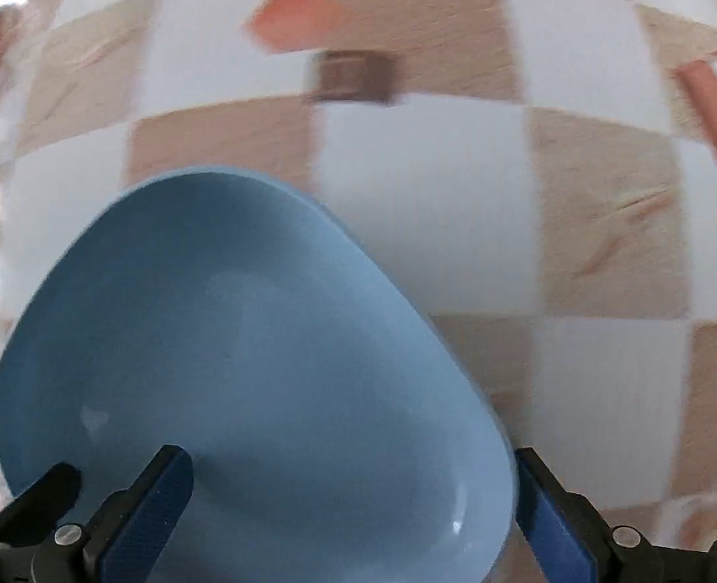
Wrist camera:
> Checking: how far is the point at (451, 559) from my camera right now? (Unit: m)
It's roughly 0.096 m from the lens.
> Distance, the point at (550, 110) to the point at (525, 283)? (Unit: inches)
The distance is about 2.4 in.
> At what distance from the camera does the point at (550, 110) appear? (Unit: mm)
Approximately 119 mm.
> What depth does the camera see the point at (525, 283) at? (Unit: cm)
The point at (525, 283) sits about 11.9 cm away.
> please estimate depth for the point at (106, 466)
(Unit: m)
Roughly 0.106 m from the viewpoint.
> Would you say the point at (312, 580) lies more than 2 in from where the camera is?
yes
